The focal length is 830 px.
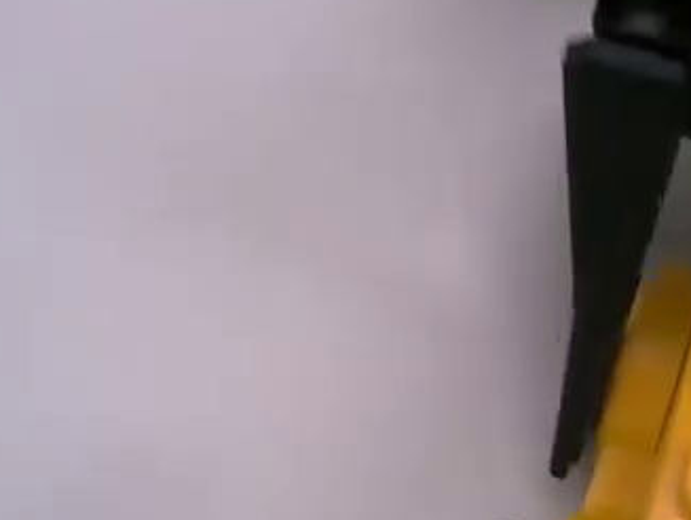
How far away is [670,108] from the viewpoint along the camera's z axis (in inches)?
4.79

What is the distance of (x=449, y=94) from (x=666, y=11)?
0.338 feet

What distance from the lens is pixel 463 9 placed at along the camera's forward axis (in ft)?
0.802

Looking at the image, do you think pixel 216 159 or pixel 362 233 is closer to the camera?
pixel 362 233

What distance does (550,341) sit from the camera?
0.184 m

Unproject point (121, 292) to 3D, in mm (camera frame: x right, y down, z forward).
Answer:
(-54, 8, 213)

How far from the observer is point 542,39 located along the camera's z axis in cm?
23.3

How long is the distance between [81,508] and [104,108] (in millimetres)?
115

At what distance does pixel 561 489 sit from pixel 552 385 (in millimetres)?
23

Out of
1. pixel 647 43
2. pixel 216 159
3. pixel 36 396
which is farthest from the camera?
pixel 216 159

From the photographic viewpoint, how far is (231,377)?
0.195 meters

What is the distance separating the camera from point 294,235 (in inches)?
8.36

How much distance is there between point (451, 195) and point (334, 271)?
0.035 m

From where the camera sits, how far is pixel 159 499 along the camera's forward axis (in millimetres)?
183

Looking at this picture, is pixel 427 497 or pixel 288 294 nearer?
pixel 427 497

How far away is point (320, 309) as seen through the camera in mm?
200

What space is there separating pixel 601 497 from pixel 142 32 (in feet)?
0.648

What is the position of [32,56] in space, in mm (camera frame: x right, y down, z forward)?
(-92, -61, 264)

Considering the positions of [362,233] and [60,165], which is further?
[60,165]

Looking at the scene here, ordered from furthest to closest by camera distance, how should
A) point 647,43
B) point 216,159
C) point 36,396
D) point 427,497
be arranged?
point 216,159
point 36,396
point 427,497
point 647,43

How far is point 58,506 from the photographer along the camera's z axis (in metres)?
0.187

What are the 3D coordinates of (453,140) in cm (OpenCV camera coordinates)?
(2.9, -3.2, 21.9)

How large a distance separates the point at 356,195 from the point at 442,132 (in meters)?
0.030
